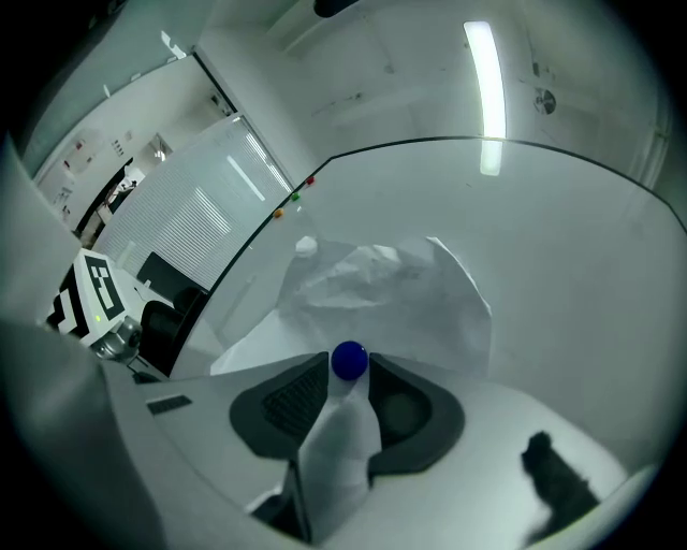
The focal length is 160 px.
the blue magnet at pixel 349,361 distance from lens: 4 inches.
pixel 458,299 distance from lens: 4 inches.
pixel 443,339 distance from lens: 4 inches.
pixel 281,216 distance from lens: 14 inches.
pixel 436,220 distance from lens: 7 inches.
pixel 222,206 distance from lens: 48 inches.
